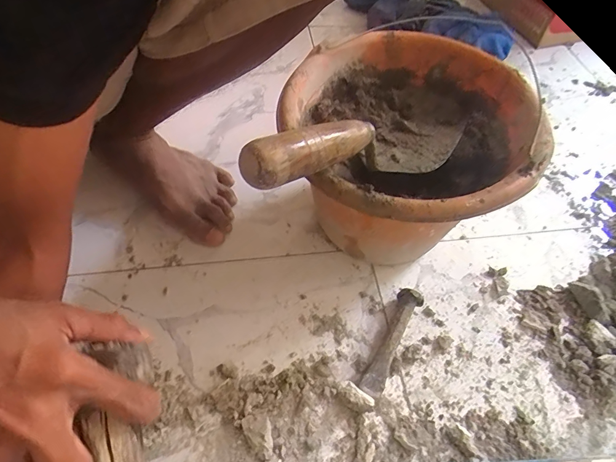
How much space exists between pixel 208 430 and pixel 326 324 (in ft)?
0.493

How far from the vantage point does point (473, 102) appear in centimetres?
43.2

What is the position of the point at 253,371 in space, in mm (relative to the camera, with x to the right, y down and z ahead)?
(-53, 138, 381)

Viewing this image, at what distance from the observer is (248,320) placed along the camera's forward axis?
0.409m

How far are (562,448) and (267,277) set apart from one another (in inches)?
12.77

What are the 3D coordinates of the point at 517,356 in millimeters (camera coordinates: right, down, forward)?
(217, 130, 403)

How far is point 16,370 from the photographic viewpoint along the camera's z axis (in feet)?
0.657

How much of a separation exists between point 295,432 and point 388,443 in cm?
8.5

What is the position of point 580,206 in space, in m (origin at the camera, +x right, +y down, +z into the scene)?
(0.359, -0.033, 0.514)

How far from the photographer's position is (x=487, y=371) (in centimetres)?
39.3

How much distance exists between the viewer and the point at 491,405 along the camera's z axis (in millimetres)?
377

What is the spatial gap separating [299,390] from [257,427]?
0.163 feet

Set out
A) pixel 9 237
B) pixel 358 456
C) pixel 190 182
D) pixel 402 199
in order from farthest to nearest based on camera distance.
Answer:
pixel 190 182 > pixel 358 456 > pixel 402 199 > pixel 9 237

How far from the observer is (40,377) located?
0.667ft

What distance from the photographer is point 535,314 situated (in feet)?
1.399

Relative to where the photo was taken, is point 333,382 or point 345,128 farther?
point 333,382

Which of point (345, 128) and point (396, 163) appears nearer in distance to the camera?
point (345, 128)

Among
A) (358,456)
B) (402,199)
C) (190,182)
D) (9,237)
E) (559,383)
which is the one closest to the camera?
(9,237)

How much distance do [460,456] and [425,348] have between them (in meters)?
0.098

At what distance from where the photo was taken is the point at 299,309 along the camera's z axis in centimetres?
42.3

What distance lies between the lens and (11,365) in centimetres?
20.0

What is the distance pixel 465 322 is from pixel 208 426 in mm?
280

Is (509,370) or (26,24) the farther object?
(509,370)
